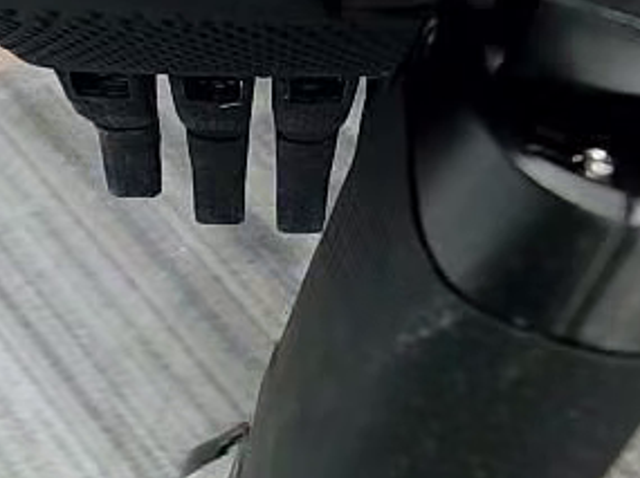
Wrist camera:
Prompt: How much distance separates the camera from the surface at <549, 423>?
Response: 0.079 m.

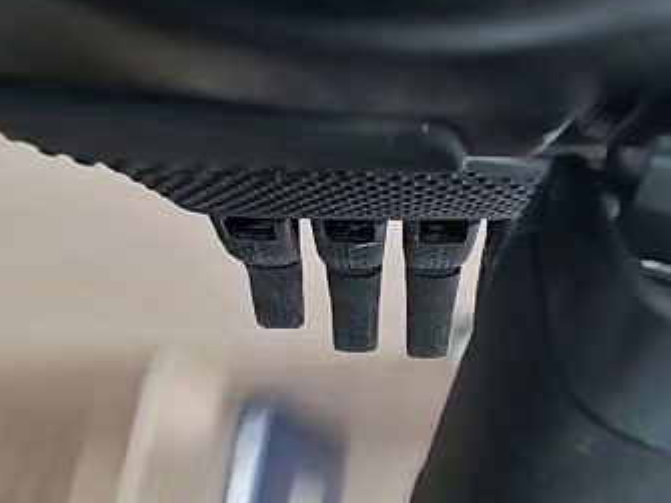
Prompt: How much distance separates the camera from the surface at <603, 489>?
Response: 0.059 m.

